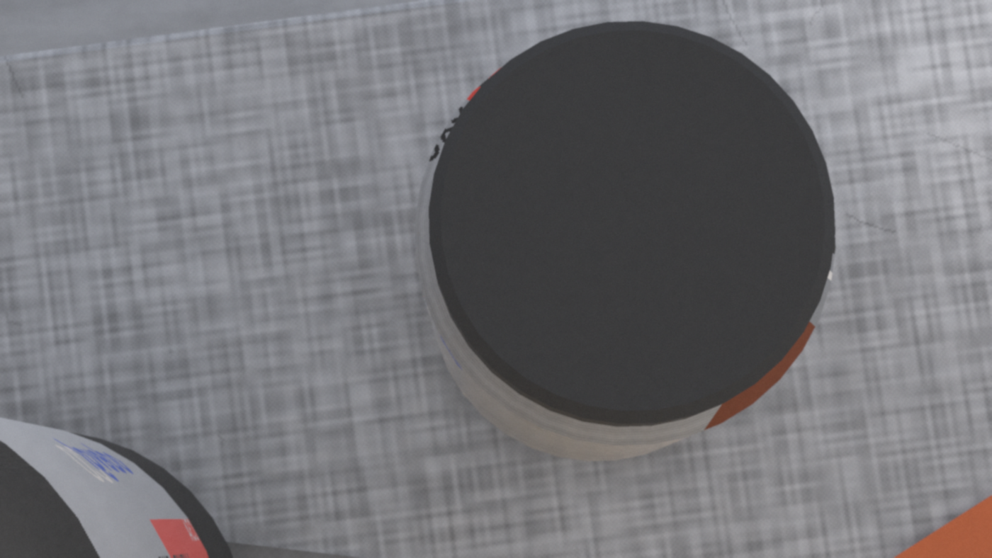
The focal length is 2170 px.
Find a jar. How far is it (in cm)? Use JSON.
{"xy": [623, 239], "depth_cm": 34.9}
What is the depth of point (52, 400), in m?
0.474
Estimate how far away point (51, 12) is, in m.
0.887
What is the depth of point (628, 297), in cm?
34.8
